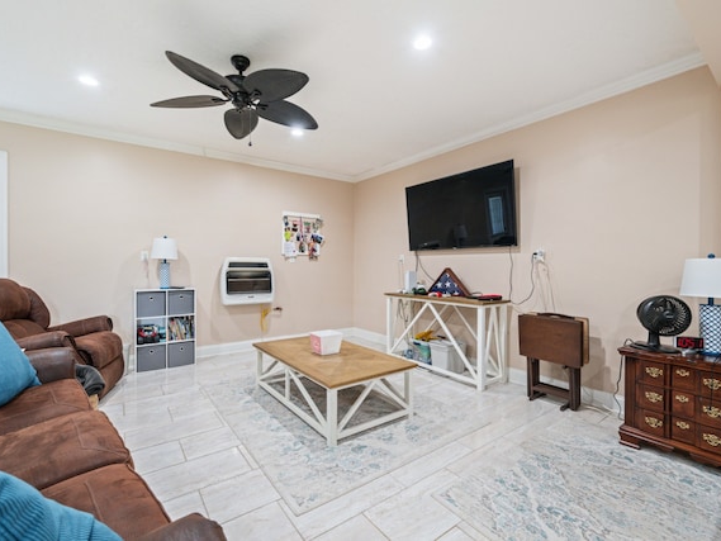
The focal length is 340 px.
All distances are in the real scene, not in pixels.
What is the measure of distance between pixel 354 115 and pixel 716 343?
3156 mm

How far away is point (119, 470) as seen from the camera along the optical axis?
118 cm

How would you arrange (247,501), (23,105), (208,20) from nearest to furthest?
(247,501) → (208,20) → (23,105)

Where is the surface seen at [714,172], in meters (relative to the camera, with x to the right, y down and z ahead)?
(2.38, -0.66, 2.40)

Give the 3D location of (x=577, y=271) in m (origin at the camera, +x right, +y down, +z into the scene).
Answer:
(1.87, 0.01, 3.04)

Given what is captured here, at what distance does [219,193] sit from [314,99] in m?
2.01

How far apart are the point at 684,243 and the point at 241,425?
11.2ft

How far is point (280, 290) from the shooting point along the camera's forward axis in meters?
4.86

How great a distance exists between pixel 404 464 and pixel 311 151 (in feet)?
11.8

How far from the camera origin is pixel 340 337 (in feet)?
9.17

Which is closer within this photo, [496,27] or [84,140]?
[496,27]

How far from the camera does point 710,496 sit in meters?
1.82

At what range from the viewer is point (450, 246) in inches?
158

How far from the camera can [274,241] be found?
4772mm

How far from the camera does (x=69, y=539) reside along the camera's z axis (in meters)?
0.56

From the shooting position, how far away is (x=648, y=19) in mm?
2055

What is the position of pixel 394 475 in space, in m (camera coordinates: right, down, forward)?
(0.19, 1.13, 1.90)

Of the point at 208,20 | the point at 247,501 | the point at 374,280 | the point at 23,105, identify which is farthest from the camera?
the point at 374,280

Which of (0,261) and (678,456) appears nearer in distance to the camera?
(678,456)

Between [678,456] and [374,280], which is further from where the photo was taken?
[374,280]

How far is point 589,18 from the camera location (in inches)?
80.1

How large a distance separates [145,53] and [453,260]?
3.42 meters

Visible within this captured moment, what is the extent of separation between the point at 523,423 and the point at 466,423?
42cm
